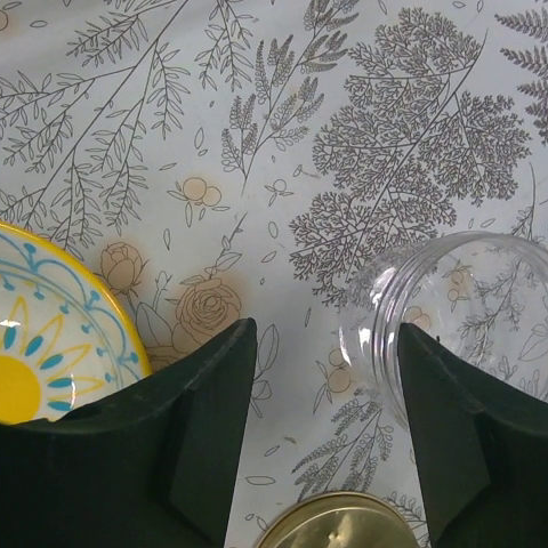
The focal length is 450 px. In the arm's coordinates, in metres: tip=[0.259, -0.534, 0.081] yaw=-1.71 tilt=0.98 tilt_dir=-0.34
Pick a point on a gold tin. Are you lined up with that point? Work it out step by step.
Gold tin: at (332, 520)
Spot straight below the gripper: (293, 326)
Offset right in the picture: about 0.017 m
Offset up in the picture: about -0.083 m
Picture right, in the arm's axes = (cos(yaw), sin(yaw)) = (cos(-1.71), sin(-1.71)) = (-0.139, -0.990)
Picture up, in the arm's axes = (-sin(yaw), cos(yaw)) = (0.990, -0.139)
Move = offset right * picture right + offset up * picture up = 0.017 * (-0.139, -0.990) + (-0.083) * (0.990, -0.139) = (-0.085, -0.005) m
Target = tip + move = (0.259, -0.534) + (-0.085, -0.005) = (0.174, -0.539) m
Distance to move = sqrt((-0.085)^2 + (-0.005)^2) = 0.085 m
Lined up (within 0.02 m)? 0.085 >= 0.02, so no
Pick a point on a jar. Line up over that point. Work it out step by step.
Jar: at (492, 296)
Spot straight below the gripper: (293, 326)
Offset right in the picture: about 0.103 m
Offset up in the picture: about 0.014 m
Picture right, in the arm's axes = (cos(yaw), sin(yaw)) = (cos(-1.71), sin(-1.71)) = (-0.139, -0.990)
Picture up, in the arm's axes = (-sin(yaw), cos(yaw)) = (0.990, -0.139)
Move = offset right * picture right + offset up * picture up = 0.103 * (-0.139, -0.990) + 0.014 * (0.990, -0.139) = (0.000, -0.104) m
Target = tip + move = (0.259, -0.534) + (0.000, -0.104) = (0.259, -0.638) m
Distance to move = sqrt(0.000^2 + (-0.104)^2) = 0.104 m
Lined up before the move (within 0.02 m)? 0.104 >= 0.02, so no
